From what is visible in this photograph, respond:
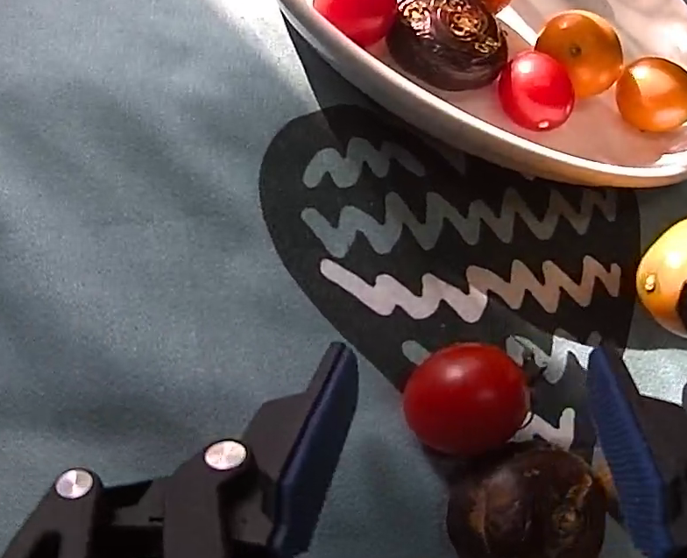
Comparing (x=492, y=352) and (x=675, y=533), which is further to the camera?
(x=492, y=352)

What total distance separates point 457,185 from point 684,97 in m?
0.112

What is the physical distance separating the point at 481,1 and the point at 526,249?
0.096 m

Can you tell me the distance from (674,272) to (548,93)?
0.083 m

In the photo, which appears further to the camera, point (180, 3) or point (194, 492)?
point (180, 3)

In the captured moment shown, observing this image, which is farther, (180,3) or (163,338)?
(180,3)

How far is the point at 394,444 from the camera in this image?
0.137 m

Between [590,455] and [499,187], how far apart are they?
9.8 centimetres

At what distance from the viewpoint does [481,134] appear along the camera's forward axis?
0.480 feet

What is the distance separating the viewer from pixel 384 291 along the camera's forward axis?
0.157 metres

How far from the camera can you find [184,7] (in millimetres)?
184

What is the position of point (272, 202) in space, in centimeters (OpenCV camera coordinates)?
(-2.2, -2.2, 16.0)

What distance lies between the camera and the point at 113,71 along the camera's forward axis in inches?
6.42

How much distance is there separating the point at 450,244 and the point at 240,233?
66 mm

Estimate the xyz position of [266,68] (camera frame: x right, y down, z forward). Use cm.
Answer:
(-3.0, -7.3, 18.0)

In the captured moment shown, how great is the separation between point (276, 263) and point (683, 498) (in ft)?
0.386

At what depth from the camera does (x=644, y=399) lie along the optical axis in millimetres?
85

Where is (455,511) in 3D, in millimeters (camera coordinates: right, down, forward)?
(24, 57, 122)

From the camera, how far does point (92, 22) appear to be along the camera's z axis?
16.9cm

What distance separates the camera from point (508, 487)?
11.5 cm

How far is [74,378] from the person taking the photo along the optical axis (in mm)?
124

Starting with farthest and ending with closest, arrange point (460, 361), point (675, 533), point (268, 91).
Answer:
point (268, 91) → point (460, 361) → point (675, 533)

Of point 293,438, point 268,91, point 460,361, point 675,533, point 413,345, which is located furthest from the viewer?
point 268,91
